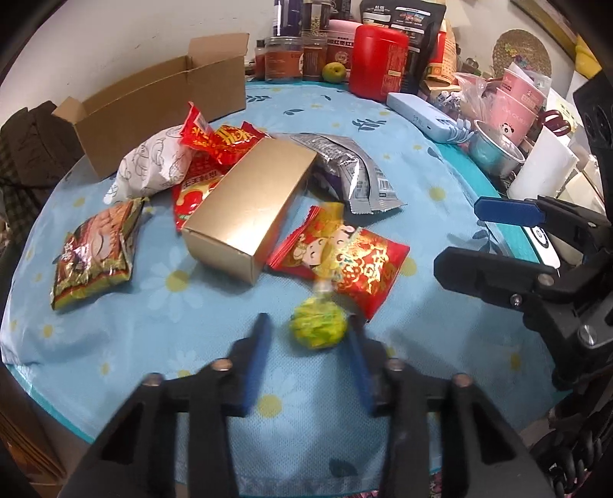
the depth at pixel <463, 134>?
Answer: Around 24.4cm.
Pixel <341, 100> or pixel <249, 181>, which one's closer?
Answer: I'd say pixel <249, 181>.
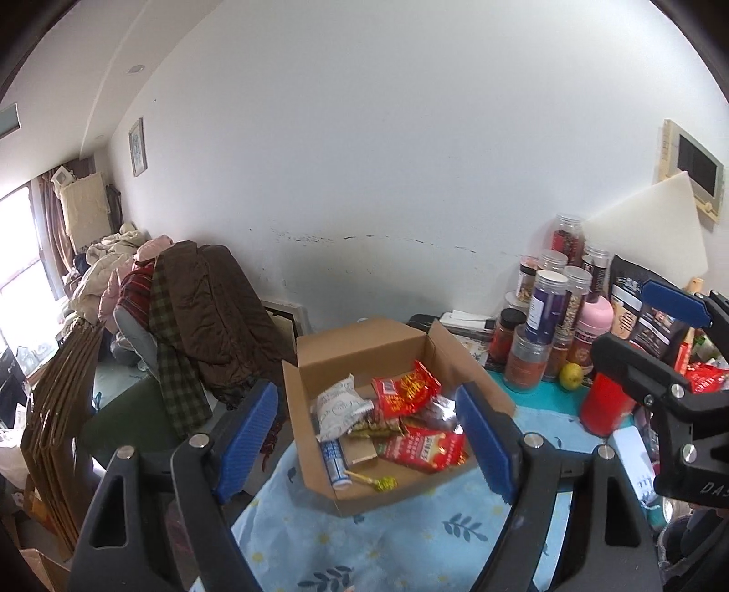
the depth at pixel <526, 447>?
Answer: Around 6.8cm.
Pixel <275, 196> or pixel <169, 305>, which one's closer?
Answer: I'd say pixel <169, 305>.
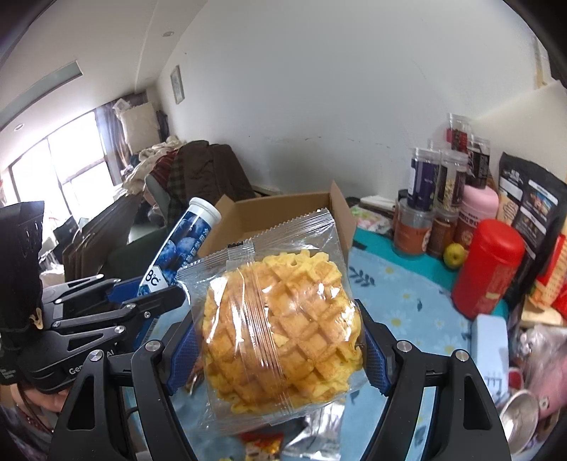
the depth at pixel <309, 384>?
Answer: Around 7.7cm.
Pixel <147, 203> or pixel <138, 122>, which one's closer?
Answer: I'd say pixel <147, 203>.
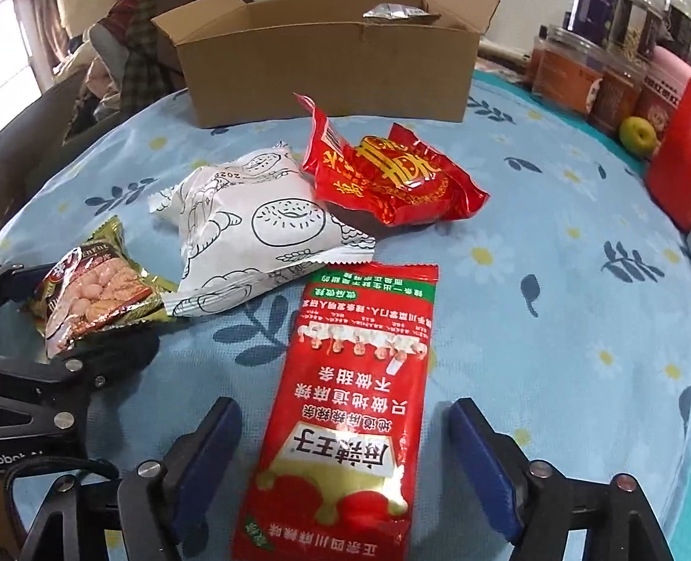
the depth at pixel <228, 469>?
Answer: Around 9.9cm.
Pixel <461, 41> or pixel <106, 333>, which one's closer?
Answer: I'd say pixel <106, 333>.
